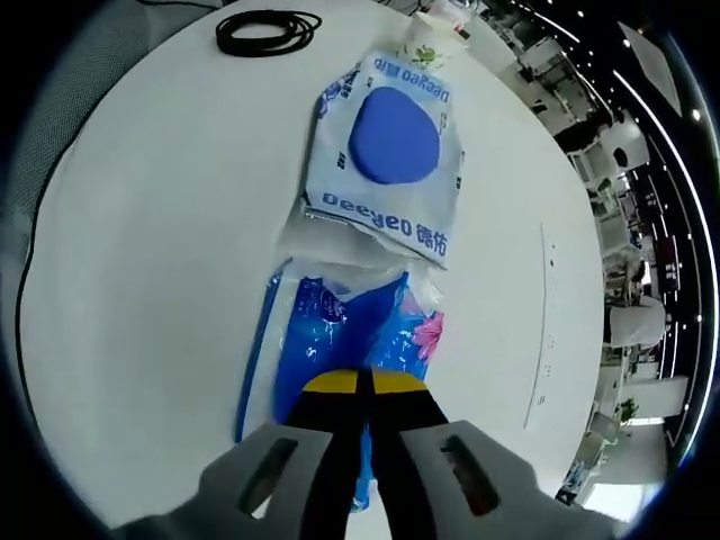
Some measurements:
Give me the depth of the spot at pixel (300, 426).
6.2 cm

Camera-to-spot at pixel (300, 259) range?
13.2 cm

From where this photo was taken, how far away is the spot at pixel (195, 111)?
11.4 cm

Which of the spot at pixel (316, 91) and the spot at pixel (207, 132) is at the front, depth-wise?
The spot at pixel (207, 132)

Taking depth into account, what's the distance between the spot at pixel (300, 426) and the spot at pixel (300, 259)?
9.1 cm

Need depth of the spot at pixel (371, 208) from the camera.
14.3 cm

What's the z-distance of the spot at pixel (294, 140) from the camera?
14.3 cm

